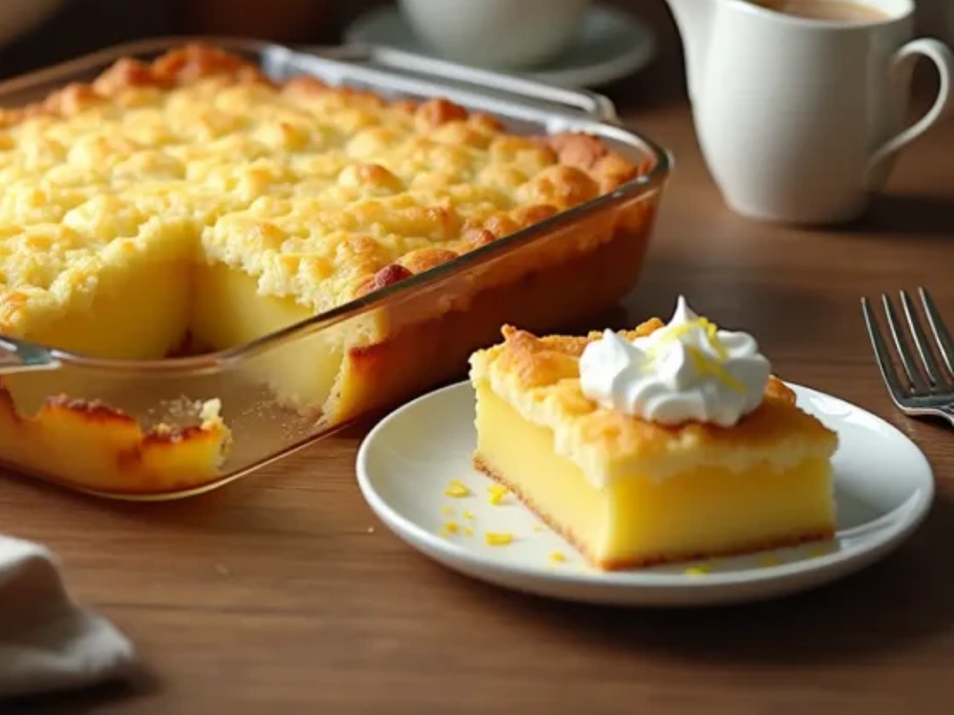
real distance the white saucer seen at (559, 569) to the glass baking dish seen at (189, 389) (centimetres): 13.1
real distance the cut square removed from cake seen at (654, 442) to the white ceramic creamer pitcher seen at (801, 88) (centimetres): 32.9
real distance the point at (387, 263) to the point at (296, 272) (centimetres): 3.2
